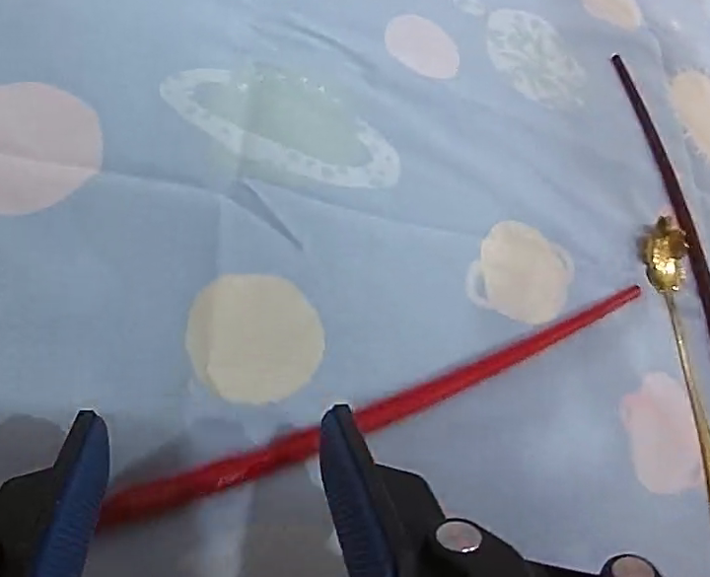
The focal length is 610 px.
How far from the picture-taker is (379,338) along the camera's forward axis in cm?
16.2

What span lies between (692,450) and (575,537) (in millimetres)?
67

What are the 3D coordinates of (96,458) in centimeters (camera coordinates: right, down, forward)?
(-4.6, 3.2, 10.0)

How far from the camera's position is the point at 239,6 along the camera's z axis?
18.7 centimetres

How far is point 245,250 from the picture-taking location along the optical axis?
157 mm

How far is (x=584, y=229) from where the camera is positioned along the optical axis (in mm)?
206

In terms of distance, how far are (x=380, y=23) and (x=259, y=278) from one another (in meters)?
0.112

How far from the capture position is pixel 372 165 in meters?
0.181

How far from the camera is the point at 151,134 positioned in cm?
15.8

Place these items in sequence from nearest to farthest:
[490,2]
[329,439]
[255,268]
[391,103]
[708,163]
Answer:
[329,439], [255,268], [391,103], [490,2], [708,163]

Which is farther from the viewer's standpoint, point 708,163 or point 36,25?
point 708,163

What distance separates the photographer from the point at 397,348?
0.163m

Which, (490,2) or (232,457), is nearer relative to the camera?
(232,457)

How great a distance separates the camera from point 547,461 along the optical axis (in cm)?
16.9

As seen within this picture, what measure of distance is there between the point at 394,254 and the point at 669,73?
0.210 meters

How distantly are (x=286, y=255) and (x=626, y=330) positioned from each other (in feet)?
0.404

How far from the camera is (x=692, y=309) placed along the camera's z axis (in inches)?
8.55

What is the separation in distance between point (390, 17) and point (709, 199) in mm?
168

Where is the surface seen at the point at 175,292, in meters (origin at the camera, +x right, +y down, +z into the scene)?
(-0.045, 0.001, 0.146)

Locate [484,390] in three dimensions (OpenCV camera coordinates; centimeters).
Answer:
(3.8, 2.8, 16.9)

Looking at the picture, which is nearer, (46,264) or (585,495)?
(46,264)

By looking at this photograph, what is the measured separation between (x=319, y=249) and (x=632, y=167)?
0.148 m

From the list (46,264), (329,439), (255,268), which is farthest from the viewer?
(255,268)
